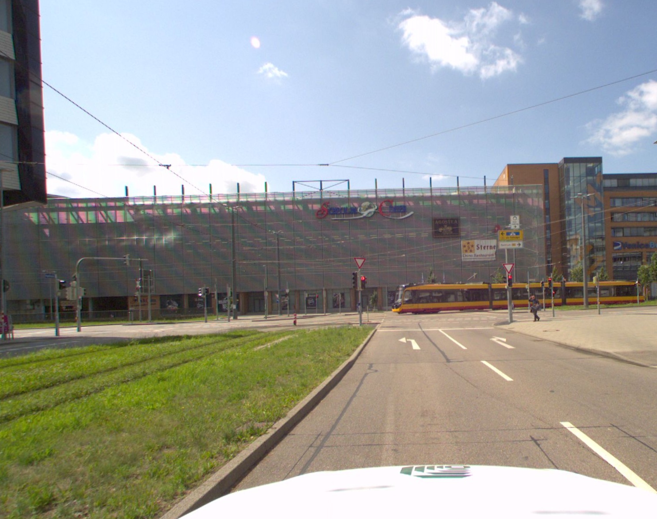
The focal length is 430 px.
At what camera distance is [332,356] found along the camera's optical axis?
464 inches

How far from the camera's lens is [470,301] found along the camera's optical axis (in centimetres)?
4937

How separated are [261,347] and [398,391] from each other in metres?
9.33

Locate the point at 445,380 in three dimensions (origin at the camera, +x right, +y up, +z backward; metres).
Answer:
(2.26, -2.31, -7.87)

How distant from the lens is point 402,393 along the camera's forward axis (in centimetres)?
697

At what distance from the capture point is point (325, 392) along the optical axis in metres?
7.43

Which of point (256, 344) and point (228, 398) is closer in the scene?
point (228, 398)

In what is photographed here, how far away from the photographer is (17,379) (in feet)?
33.3

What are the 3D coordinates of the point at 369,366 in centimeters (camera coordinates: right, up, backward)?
(106, -259, -1046)

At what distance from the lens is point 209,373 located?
9351 mm

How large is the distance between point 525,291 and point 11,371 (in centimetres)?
5330

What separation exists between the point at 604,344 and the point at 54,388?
45.0 feet

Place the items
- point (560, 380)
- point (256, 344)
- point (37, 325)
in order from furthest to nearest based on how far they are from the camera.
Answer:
point (37, 325), point (256, 344), point (560, 380)

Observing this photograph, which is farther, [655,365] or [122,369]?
[122,369]

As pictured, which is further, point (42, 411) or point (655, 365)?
point (655, 365)

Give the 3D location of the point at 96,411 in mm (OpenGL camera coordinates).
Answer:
(-3010, -2068, -6541)

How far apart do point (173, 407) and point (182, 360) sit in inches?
255

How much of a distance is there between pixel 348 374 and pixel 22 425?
5.27m

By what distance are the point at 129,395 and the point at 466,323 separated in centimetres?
2374

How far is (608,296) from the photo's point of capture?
51470 mm

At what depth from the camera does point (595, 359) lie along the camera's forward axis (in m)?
9.66

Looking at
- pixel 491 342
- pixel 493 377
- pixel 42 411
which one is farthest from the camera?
pixel 491 342

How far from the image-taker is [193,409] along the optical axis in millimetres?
6186
